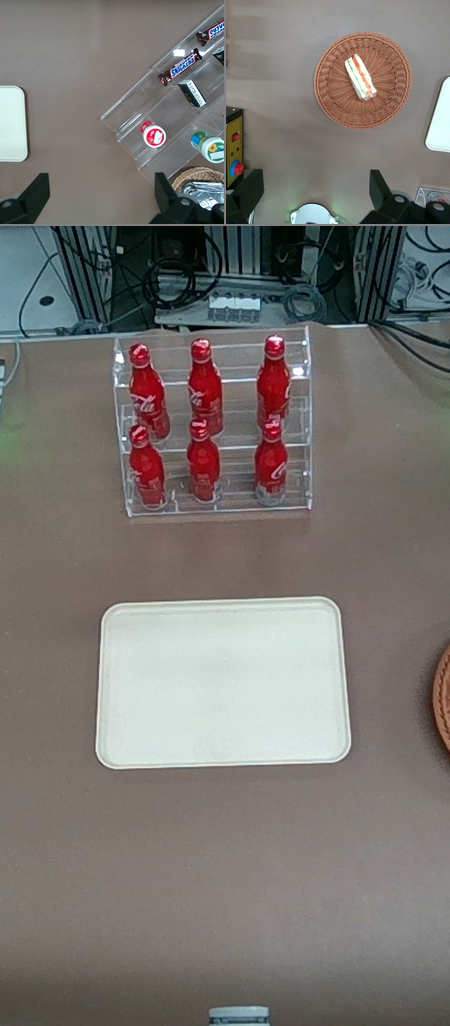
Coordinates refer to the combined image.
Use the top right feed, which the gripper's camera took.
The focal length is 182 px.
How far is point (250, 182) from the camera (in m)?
0.125
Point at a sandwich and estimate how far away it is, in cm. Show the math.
Pixel: (360, 78)
Edges: (350, 57), (369, 98)
Size in pixels = sqrt((369 - 350)^2 + (98 - 57)^2) = 45 px
Actual size ≈ 14.2 cm
Distance = focal length * actual size / size in pixels = 182 * 14.2 / 45 = 57.4 cm
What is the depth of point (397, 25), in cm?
55.5
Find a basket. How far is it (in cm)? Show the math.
Pixel: (334, 100)
Edges: (314, 80), (411, 80)
Size in pixels = 411 - 314 = 97 px
Actual size ≈ 29.3 cm
Distance = focal length * actual size / size in pixels = 182 * 29.3 / 97 = 55.0 cm
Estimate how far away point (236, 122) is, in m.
0.597
